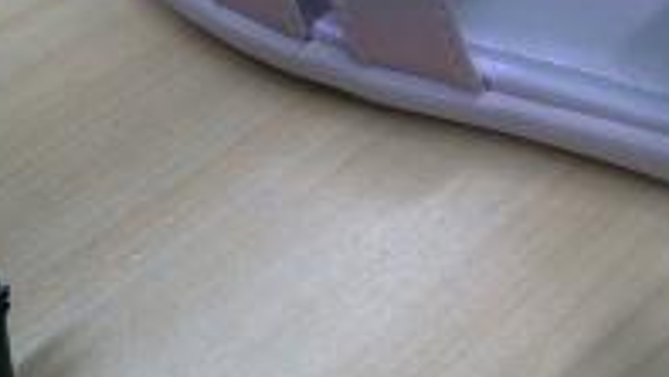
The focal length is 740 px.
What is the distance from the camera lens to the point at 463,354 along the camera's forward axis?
102mm

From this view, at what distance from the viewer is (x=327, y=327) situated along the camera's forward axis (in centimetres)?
10.3

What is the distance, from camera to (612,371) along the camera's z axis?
0.331 ft

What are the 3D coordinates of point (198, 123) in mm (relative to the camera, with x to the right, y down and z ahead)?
(-22, -10, 120)

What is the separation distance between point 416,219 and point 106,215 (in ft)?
0.154

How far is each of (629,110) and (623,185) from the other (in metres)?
0.014

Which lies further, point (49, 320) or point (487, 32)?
point (487, 32)

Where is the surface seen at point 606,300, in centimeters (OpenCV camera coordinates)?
(3.9, 1.6, 10.7)

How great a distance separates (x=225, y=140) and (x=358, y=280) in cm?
3.2

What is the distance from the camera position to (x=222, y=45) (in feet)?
0.423

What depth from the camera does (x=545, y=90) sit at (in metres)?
0.110

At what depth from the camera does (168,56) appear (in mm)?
127

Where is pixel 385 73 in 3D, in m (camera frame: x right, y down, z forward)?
(0.007, -0.017, 0.112)

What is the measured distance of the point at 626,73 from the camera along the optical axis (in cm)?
12.3

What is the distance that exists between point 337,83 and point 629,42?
50 millimetres

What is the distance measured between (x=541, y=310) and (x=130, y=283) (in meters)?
0.059

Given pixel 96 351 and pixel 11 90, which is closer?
pixel 96 351

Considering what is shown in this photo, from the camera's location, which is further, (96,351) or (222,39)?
(222,39)

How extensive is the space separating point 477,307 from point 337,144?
0.034 meters

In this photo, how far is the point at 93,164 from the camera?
0.115m

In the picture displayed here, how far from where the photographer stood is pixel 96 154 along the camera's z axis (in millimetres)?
116
